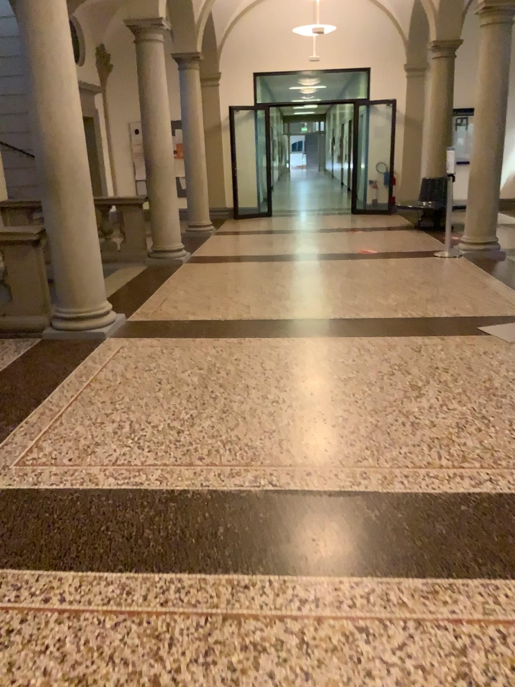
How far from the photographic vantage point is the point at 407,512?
2.35 metres

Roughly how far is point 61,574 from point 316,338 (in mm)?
2856

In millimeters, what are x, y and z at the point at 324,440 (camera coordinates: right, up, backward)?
(352, -537, -2949)

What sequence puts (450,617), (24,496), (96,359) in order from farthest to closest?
(96,359) > (24,496) > (450,617)

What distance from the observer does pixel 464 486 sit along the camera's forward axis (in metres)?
2.51

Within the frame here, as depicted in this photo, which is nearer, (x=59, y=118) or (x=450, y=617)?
(x=450, y=617)

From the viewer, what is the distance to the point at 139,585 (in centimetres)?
199

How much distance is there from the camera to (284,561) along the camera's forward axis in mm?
2084

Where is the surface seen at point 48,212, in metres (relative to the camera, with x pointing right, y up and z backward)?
(-1.64, 0.98, -4.52)

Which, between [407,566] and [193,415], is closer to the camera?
[407,566]

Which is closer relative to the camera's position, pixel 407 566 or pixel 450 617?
pixel 450 617

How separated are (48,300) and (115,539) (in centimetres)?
300

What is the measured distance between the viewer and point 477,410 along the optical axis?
3205 mm

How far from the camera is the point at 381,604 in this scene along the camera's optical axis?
1.89 meters

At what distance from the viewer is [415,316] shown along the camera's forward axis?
484 cm

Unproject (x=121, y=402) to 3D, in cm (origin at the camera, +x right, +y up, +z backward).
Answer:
(-82, -40, -345)

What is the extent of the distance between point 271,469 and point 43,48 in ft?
11.3

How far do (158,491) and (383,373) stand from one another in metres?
1.85

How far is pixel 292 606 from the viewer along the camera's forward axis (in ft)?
6.21

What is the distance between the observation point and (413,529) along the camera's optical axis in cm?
225

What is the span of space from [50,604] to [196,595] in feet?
1.59

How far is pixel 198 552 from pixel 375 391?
1741 mm

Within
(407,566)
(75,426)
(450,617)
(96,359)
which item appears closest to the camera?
(450,617)
